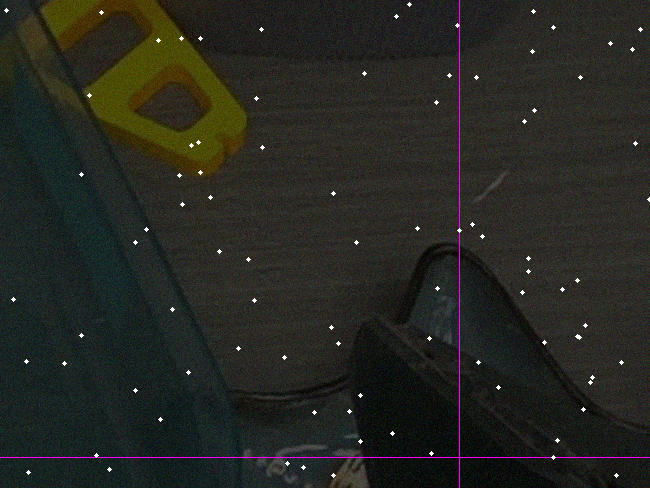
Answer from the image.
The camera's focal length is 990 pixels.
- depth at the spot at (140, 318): 36.0 cm
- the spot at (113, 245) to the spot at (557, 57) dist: 26.7 cm
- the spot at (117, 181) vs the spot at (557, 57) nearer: the spot at (117, 181)
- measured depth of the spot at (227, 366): 42.6 cm
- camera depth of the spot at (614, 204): 49.0 cm
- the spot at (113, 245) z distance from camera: 36.5 cm
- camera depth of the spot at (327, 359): 43.5 cm
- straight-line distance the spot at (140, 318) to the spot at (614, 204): 24.0 cm
